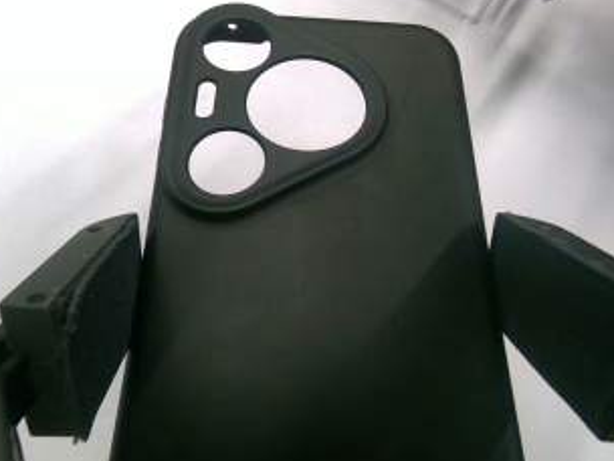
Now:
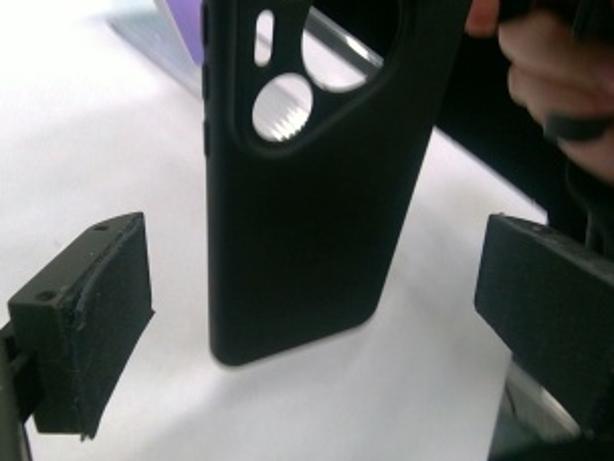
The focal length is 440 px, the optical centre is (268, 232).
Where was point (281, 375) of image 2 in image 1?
hidden
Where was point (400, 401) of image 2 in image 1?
[586, 207]
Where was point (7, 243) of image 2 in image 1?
[158, 105]
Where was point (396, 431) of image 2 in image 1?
[588, 235]
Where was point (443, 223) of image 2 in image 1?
[598, 20]
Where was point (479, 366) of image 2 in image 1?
out of view
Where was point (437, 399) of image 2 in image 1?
out of view
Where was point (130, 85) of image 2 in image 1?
out of view
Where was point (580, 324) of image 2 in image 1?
on the gripper
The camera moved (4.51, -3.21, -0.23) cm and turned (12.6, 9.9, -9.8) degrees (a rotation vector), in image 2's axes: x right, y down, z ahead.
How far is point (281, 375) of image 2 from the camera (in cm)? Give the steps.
Same point in image 1: hidden, so can't triangulate
Depth ≈ 22.9 cm
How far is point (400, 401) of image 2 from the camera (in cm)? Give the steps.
Same point in image 1: (586, 207)
Lens distortion: small
With the camera's turn undone = (586, 207) rotated by (-12.6, -9.9, 9.8) degrees = (480, 346)
Parallax in x = 480 - 400 = 80 px
Pixels from centre = 480 - 268 = 212 px
Depth = (focal length × move right - pixels from centre × move ahead) / parallax = (440 × 4.51 - 212 × (-0.23)) / 80 = (1984.4 - (-48.76)) / 80 = 2033.16 / 80 = 25.4 cm
